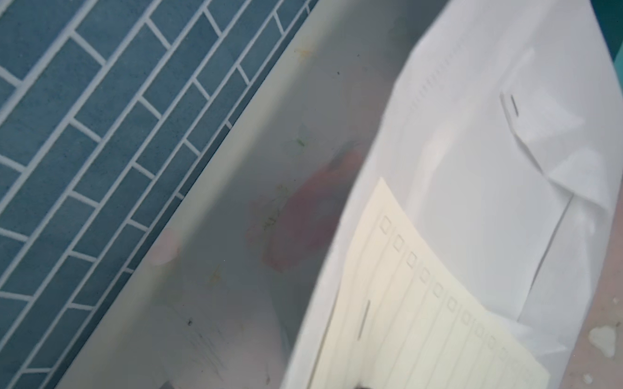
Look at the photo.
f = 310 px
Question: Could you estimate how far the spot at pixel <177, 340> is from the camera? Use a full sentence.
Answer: Along the camera's viewing axis, the spot at pixel <177, 340> is 36.6 cm out.

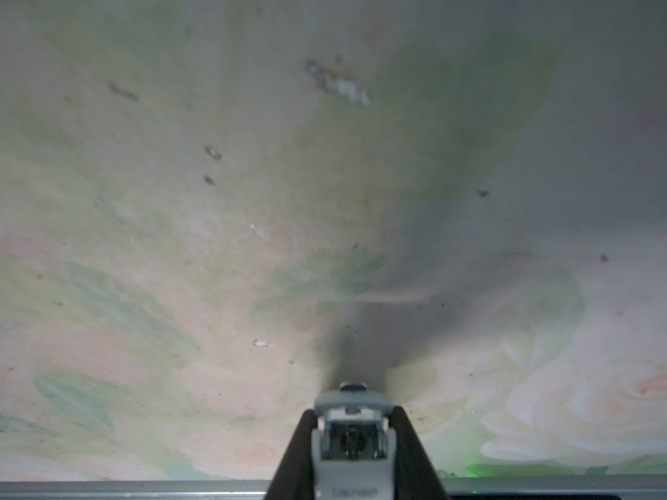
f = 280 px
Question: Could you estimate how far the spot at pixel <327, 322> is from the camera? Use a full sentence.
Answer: Along the camera's viewing axis, the spot at pixel <327, 322> is 8.9 cm out.

